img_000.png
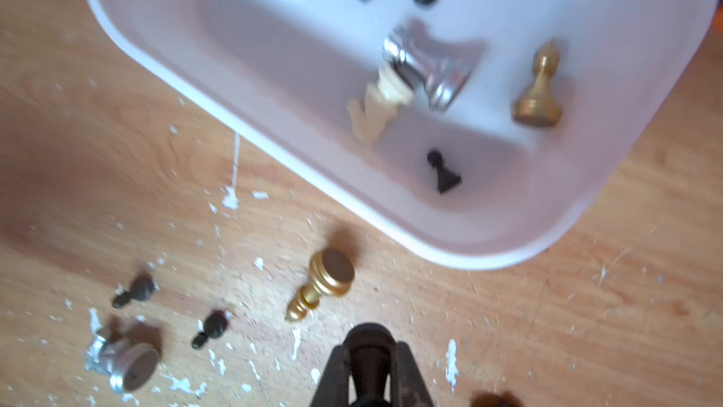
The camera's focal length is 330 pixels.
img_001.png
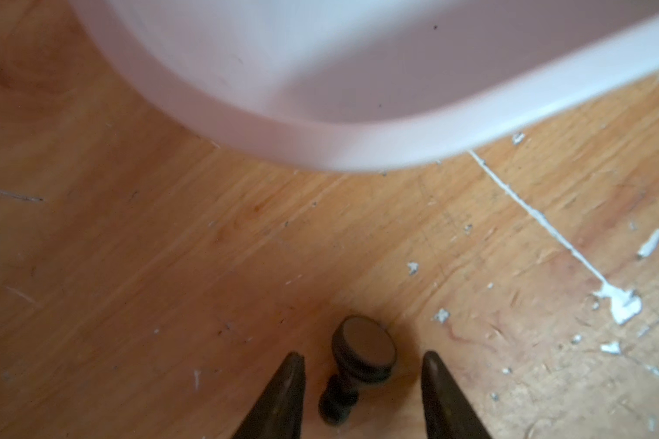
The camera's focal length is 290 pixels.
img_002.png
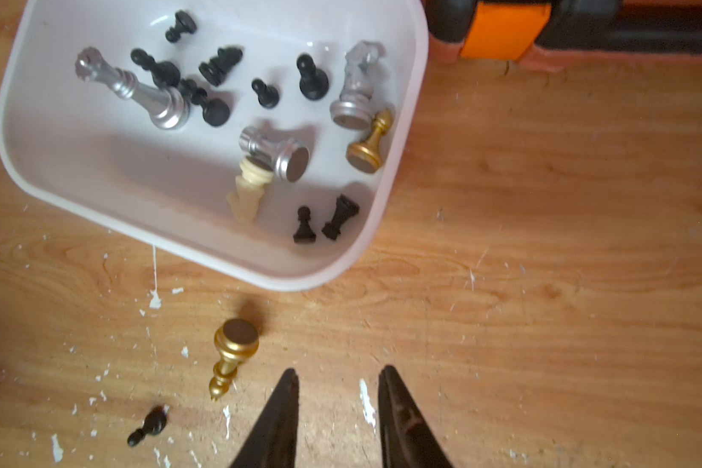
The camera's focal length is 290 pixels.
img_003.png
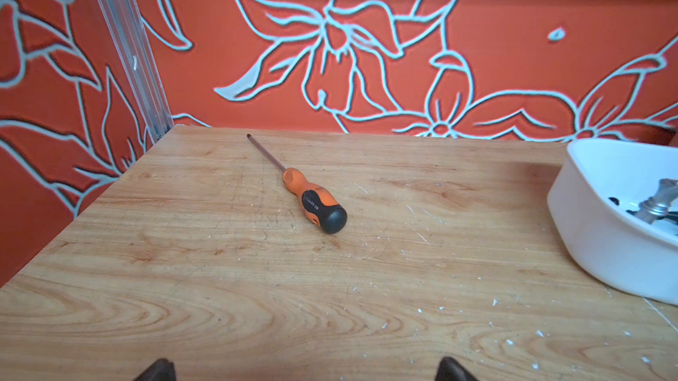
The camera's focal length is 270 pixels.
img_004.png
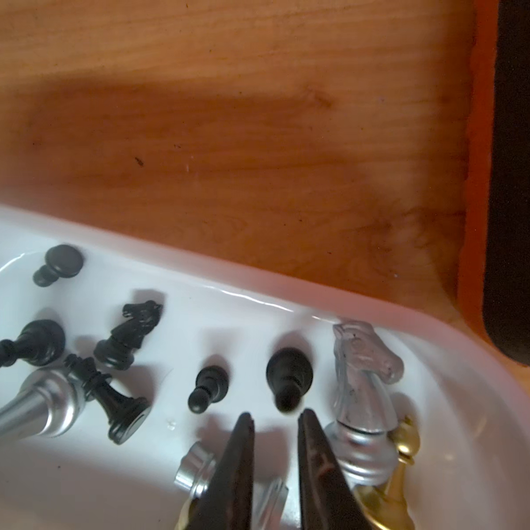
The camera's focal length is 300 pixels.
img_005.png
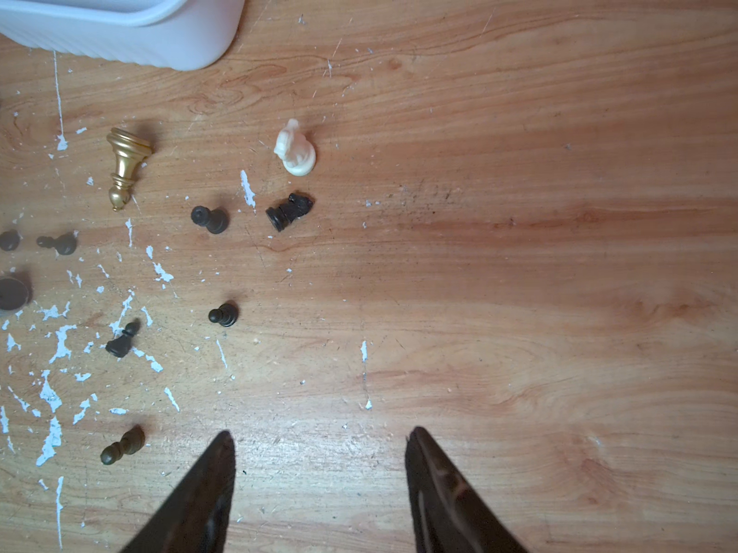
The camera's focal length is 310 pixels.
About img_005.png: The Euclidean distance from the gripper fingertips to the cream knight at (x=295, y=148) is 16.6 cm.
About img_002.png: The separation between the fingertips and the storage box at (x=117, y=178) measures 24.5 cm.
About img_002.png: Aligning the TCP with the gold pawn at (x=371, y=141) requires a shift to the right.
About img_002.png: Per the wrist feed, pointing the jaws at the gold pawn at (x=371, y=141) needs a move up.
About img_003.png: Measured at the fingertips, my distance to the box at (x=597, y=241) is 27.6 cm.
